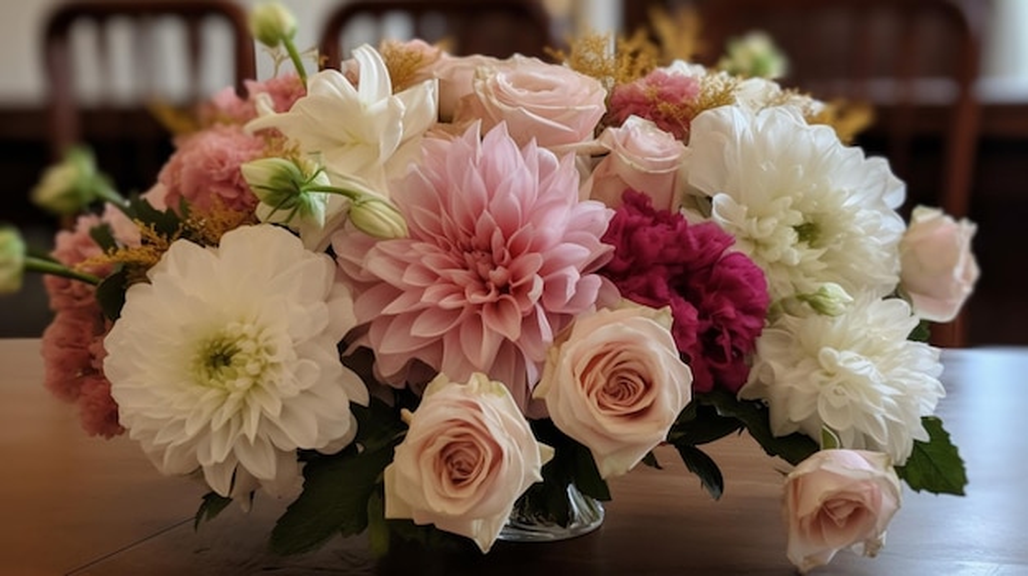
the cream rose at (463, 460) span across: 68 mm
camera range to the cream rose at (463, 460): 959 mm
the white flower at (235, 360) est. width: 121 mm
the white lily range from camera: 1046 mm
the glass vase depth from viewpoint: 1116 mm
